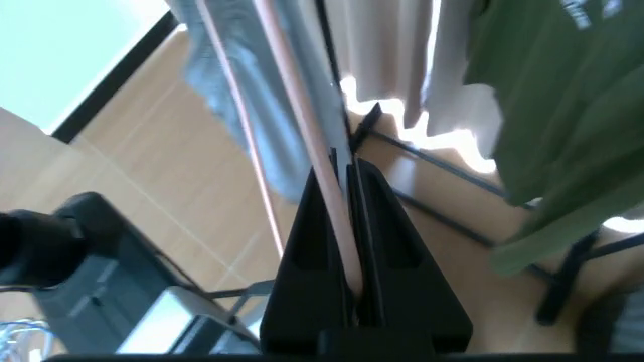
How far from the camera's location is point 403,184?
1.08m

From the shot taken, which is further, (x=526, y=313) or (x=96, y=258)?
(x=526, y=313)

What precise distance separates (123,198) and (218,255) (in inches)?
21.38

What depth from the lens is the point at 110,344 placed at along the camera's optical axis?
1.196 ft

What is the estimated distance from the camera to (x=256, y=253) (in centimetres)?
114.1

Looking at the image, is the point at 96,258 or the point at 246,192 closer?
the point at 96,258

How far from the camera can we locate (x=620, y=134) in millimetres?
296

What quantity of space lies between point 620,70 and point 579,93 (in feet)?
0.21

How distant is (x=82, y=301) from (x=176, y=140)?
43.31 inches

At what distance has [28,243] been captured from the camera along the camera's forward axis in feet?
1.15

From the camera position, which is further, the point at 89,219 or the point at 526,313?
the point at 526,313

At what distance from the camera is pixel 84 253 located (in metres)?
0.41

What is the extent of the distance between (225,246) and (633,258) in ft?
3.95

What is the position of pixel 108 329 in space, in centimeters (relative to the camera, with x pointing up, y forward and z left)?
(-17.0, 37.1, 24.1)

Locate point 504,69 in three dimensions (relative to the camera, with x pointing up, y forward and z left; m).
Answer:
(0.207, 0.599, -0.344)

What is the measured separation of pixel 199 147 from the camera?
134.9cm

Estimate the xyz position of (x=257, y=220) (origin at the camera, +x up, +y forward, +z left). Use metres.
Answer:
(-0.141, 1.179, 0.221)

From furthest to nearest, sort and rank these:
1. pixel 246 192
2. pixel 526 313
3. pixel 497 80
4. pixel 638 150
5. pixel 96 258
pixel 246 192 > pixel 526 313 > pixel 497 80 > pixel 96 258 > pixel 638 150

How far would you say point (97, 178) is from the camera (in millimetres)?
1449

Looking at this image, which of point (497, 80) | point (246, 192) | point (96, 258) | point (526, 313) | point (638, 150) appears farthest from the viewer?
point (246, 192)

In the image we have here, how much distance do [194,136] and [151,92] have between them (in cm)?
37.3

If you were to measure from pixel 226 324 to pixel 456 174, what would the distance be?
0.89 m

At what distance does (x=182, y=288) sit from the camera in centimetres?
37.9
